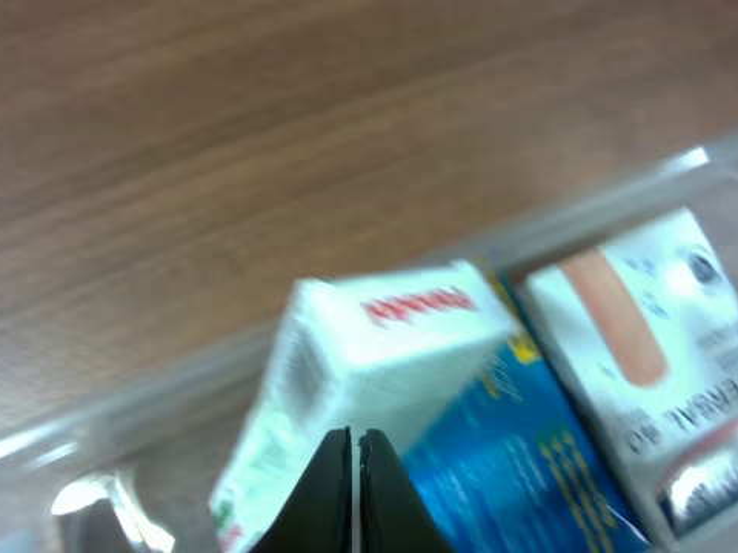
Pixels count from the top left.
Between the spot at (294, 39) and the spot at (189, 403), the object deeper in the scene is the spot at (294, 39).
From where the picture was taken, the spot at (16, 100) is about 0.243 metres away.
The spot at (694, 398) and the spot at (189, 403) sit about 0.198 metres from each other.
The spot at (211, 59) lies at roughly 0.257 metres from the camera.
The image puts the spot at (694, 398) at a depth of 0.181 metres.
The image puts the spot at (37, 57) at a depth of 0.250 metres.
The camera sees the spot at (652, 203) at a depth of 0.253 metres.
